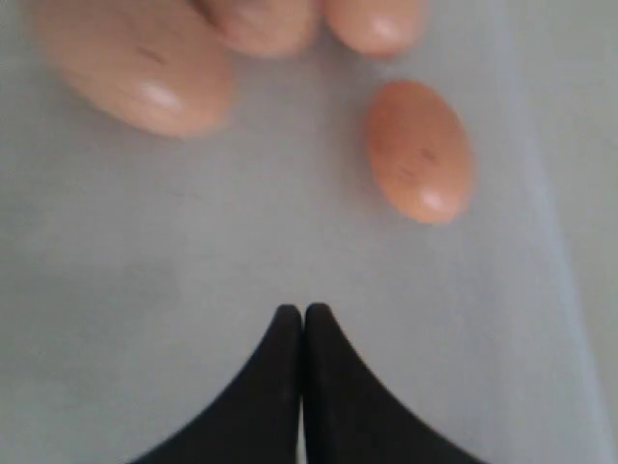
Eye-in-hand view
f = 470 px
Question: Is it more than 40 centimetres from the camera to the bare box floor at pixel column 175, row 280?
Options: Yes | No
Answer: No

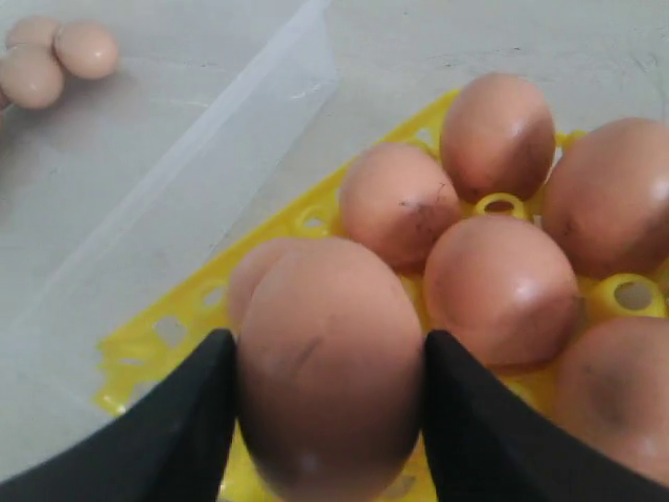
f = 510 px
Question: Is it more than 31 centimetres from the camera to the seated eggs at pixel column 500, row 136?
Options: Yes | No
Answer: No

